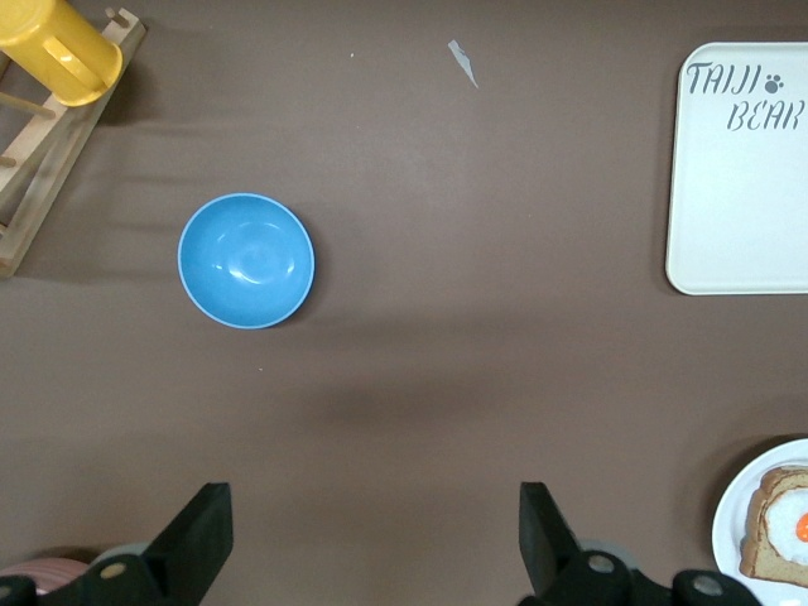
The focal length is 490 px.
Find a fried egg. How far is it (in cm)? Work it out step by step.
Pixel: (787, 514)
Edges: (786, 491), (786, 558)
Apparent size = 558 − 491 = 67 px
Real size ≈ 7.9 cm
Depth = focal length × real size / apparent size = 490 × 7.9 / 67 = 57.8 cm
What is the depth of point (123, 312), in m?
0.538
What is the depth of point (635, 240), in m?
0.543
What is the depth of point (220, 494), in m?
0.143
